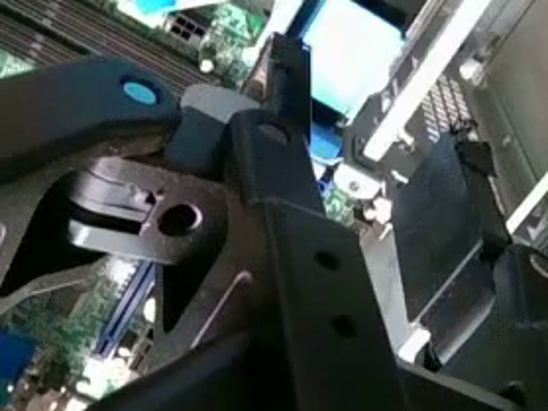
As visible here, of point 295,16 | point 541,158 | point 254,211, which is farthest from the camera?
point 541,158

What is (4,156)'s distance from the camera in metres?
0.086

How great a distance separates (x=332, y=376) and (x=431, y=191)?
8.0 centimetres

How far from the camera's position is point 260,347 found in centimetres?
8.2

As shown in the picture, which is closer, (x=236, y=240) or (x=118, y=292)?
(x=236, y=240)

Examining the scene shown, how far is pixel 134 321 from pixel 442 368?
31.3 cm

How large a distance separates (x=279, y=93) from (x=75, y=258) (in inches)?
1.90

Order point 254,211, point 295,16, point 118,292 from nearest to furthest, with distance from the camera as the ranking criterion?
1. point 254,211
2. point 295,16
3. point 118,292

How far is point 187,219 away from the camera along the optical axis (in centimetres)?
11.3

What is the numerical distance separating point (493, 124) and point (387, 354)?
9.48 inches

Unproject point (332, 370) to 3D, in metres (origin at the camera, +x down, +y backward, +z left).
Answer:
(0.016, -0.075, -0.006)

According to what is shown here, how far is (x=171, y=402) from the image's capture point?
0.238ft

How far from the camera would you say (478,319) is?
4.69 inches

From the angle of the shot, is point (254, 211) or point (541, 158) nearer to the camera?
point (254, 211)

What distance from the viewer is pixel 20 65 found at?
35.2 centimetres

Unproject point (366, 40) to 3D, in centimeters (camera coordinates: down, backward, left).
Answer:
(-4.0, -18.8, -2.3)

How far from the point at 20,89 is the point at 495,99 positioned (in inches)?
10.00

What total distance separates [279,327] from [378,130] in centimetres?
13.3

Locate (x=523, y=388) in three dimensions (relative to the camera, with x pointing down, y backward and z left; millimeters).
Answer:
(23, -95, -31)

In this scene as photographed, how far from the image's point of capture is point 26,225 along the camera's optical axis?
9.5cm

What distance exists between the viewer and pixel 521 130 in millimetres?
275

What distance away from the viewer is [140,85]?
109 mm

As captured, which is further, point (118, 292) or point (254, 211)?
point (118, 292)
